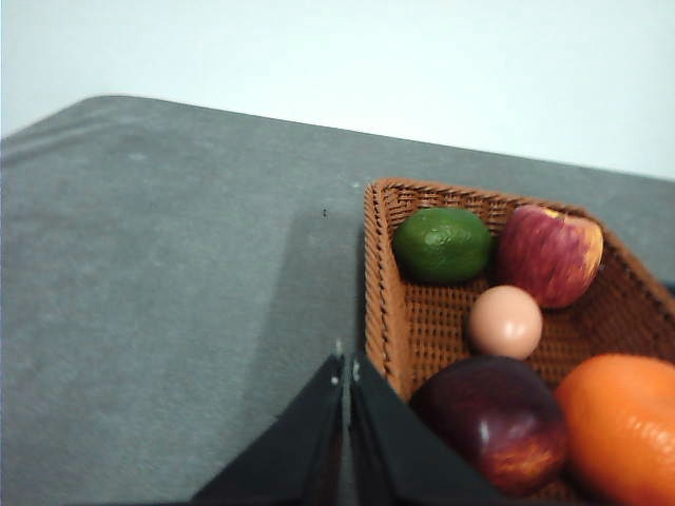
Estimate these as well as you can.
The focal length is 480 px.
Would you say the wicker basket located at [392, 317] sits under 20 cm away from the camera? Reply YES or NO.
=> NO.
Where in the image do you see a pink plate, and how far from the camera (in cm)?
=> I can't see the pink plate here.
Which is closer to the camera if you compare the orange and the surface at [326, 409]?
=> The surface at [326, 409] is in front.
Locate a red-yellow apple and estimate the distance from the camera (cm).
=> [548, 254], 33.0 cm
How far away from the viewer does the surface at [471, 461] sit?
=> It's roughly 19.0 cm from the lens.
